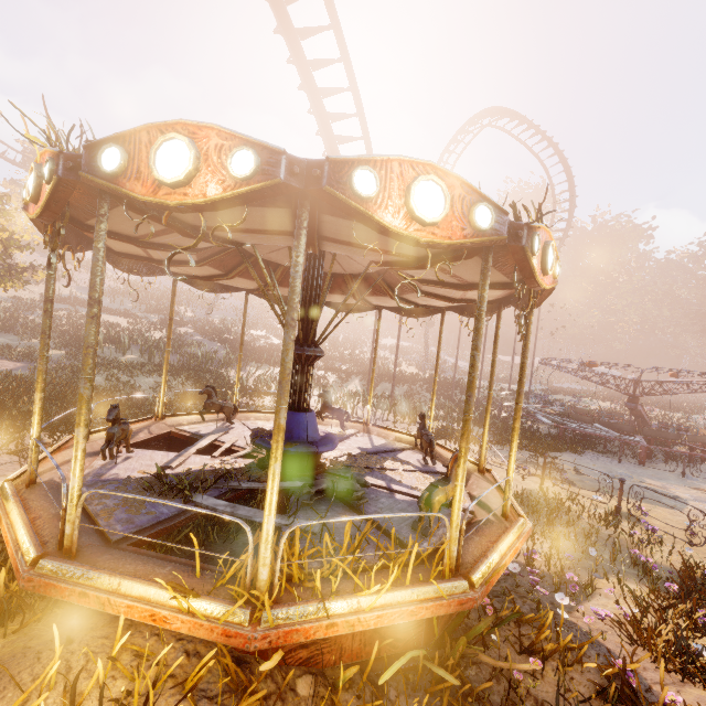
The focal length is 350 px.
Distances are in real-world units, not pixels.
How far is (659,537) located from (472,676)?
6.67 metres

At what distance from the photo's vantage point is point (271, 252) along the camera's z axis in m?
7.04

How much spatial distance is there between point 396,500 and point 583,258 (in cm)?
7996

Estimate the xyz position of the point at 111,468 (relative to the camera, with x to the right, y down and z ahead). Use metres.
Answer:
(-3.75, 1.79, 5.49)

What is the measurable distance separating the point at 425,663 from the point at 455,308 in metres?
6.88

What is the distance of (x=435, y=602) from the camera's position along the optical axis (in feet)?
10.5

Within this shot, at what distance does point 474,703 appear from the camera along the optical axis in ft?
11.3

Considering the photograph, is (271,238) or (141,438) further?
(141,438)

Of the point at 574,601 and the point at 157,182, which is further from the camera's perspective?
the point at 574,601

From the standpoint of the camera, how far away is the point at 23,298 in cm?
2641

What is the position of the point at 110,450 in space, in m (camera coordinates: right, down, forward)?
(-3.56, 1.44, 5.19)

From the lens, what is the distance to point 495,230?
323 cm

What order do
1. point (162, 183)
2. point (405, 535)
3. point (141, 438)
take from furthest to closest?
point (141, 438), point (405, 535), point (162, 183)

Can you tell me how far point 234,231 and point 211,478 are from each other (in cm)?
382

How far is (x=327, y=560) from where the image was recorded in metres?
3.75

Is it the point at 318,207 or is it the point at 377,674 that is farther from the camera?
the point at 377,674

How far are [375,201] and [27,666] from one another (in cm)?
446

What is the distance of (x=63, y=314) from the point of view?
83.3ft

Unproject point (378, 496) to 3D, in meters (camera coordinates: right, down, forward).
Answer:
(0.41, 2.28, 5.59)

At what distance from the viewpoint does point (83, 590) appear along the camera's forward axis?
289cm

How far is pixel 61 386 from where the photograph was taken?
11.5 m

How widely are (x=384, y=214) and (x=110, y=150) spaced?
2.25 meters

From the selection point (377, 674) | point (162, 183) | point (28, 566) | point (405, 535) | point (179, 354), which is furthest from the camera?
point (179, 354)
